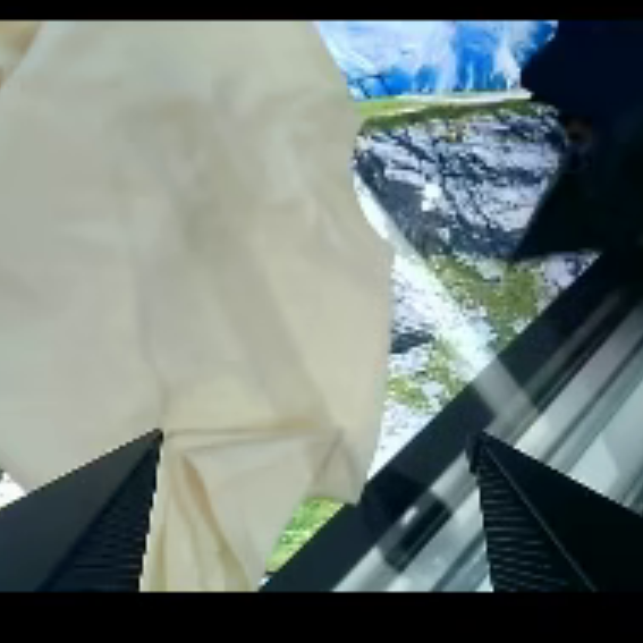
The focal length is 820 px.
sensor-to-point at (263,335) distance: 22.8 in.
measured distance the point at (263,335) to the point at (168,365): 2.9 in.
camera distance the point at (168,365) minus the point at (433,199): -7.2 in.
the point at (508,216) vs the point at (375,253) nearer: The point at (375,253).
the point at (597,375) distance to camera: 29.8 in.
